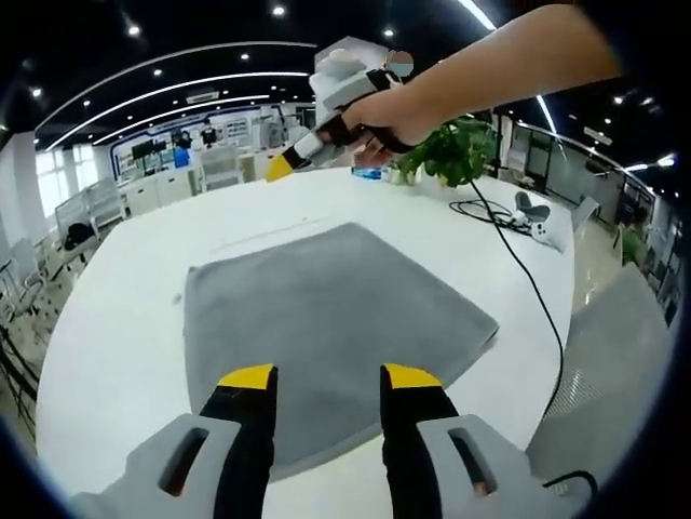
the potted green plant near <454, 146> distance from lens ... 626 millimeters.
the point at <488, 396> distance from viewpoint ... 169 millimeters.
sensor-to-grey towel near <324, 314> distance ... 283 millimeters.
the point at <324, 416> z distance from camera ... 169 millimeters.
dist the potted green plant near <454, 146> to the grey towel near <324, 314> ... 698 millimeters.
